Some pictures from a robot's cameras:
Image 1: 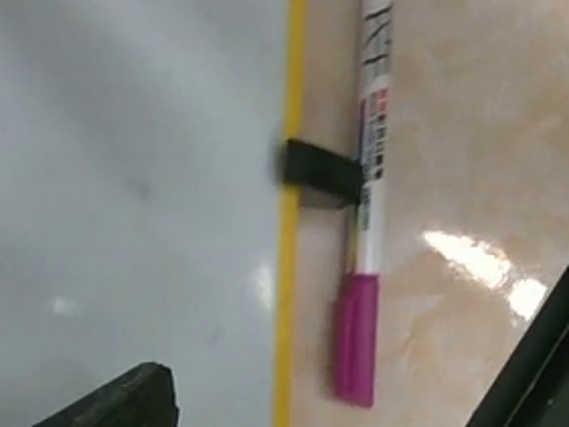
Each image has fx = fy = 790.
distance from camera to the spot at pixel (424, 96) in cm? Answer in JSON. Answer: {"answer_cm": 27.0}
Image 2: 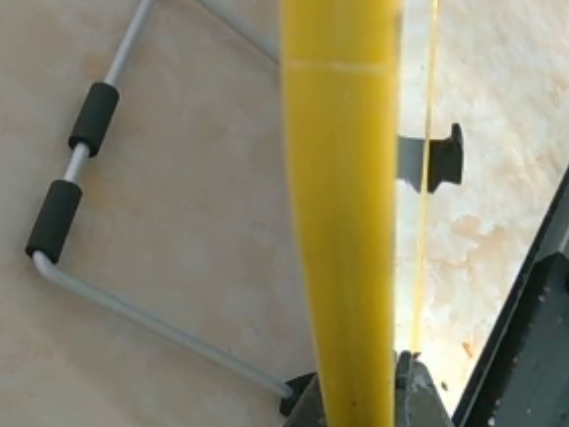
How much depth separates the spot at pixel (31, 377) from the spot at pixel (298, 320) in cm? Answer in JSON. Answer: {"answer_cm": 7.5}
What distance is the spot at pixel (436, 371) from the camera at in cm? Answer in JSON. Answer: {"answer_cm": 35.2}
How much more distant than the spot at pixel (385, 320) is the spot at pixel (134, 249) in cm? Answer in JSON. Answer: {"answer_cm": 20.1}
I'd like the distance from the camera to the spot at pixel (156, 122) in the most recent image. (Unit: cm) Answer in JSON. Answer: {"answer_cm": 30.6}
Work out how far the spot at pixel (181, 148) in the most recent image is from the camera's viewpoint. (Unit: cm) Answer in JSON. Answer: {"answer_cm": 30.8}
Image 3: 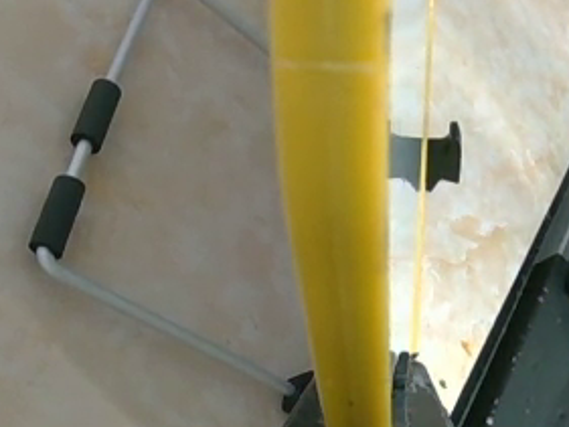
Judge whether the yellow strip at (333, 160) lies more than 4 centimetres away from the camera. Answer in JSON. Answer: {"answer": true}
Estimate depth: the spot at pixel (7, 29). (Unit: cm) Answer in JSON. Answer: {"answer_cm": 27.9}
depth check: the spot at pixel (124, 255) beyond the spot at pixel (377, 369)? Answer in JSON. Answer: {"answer": true}
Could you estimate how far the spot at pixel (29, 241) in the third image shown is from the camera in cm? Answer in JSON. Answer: {"answer_cm": 24.5}
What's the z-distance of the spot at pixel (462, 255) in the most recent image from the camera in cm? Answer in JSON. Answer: {"answer_cm": 40.4}
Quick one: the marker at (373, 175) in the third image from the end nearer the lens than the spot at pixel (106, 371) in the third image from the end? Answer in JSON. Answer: {"answer": false}
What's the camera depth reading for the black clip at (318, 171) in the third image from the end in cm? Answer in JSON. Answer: {"answer_cm": 22.7}
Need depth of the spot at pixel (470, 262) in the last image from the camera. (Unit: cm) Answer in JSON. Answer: {"answer_cm": 40.5}
